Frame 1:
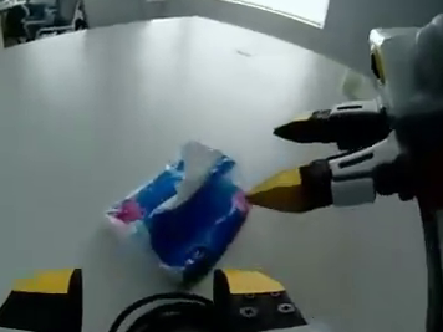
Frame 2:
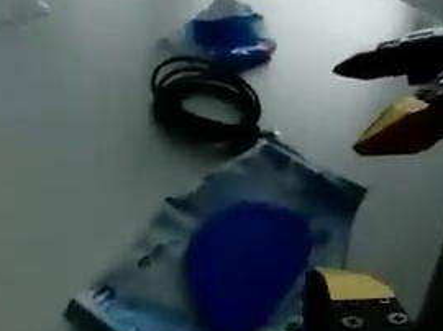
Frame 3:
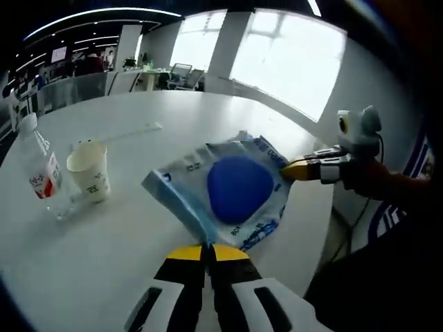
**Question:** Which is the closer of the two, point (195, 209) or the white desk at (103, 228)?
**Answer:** point (195, 209)

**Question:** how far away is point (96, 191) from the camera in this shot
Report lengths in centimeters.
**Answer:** 17.7 cm

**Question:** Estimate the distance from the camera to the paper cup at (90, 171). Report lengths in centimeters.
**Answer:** 15.1 cm

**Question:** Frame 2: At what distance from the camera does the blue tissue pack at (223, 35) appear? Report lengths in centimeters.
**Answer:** 41.0 cm

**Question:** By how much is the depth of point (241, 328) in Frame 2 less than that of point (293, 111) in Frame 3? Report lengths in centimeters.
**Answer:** 163.9 cm

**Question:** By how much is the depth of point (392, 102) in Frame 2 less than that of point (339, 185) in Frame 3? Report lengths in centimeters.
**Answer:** 109.4 cm

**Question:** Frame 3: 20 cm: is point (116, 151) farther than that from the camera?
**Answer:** yes

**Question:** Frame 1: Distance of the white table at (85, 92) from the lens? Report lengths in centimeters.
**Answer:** 43.7 cm

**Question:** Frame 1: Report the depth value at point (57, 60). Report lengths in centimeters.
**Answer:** 55.2 cm

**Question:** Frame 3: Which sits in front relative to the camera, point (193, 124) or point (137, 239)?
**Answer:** point (137, 239)

